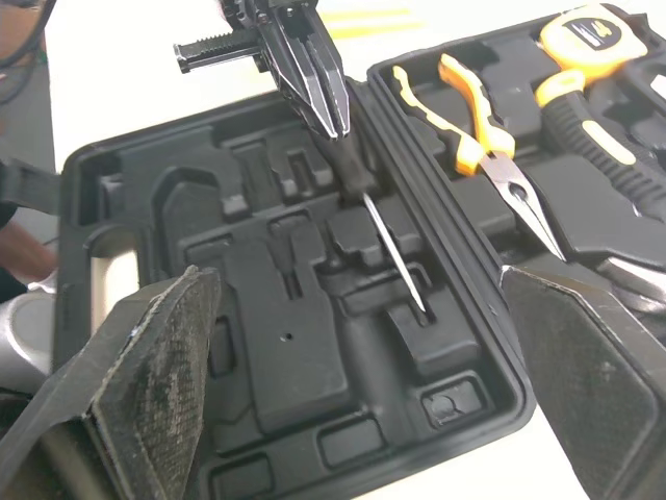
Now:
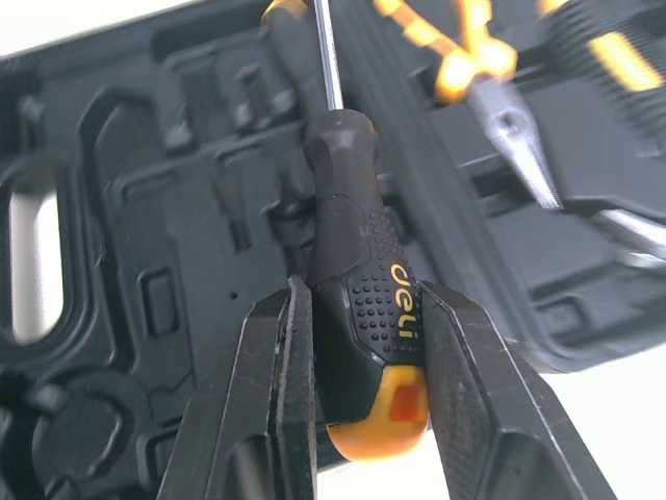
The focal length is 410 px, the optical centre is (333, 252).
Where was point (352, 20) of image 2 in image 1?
[378, 113]
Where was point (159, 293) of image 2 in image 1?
[217, 338]
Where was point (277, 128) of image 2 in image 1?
[319, 198]
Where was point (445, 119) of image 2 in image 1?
[462, 188]
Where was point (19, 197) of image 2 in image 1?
[95, 258]
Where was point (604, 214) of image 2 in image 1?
[608, 262]
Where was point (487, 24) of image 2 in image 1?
[488, 117]
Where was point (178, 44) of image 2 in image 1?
[233, 133]
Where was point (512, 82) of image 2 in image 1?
[514, 160]
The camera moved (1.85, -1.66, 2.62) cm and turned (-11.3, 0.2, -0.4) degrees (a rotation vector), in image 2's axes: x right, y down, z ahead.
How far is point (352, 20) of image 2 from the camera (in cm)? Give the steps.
Match in image 1: (378, 113)
Lens distortion: small
Corrected for the turn = (378, 113) rotated by (11.3, -0.2, 0.4) degrees = (382, 15)
Shift in x = 382 − 352 = 30 px
Pixels from centre = 382 − 333 = 49 px
Depth = (focal length × move right − pixels from centre × move ahead) / shift = (410 × 1.85 − 49 × 2.62) / 30 = (758.5 − 128.38) / 30 = 630.12 / 30 = 21.0 cm
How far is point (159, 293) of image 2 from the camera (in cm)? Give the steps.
Match in image 1: (217, 338)
Lens distortion: small
Corrected for the turn = (217, 338) rotated by (11.3, -0.2, 0.4) degrees = (218, 255)
Shift in x = 218 − 159 = 59 px
Pixels from centre = 218 − 333 = -115 px
Depth = (focal length × move right − pixels from centre × move ahead) / shift = (410 × 1.85 − (-115) × 2.62) / 59 = (758.5 − (-301.3)) / 59 = 1059.8 / 59 = 18.0 cm
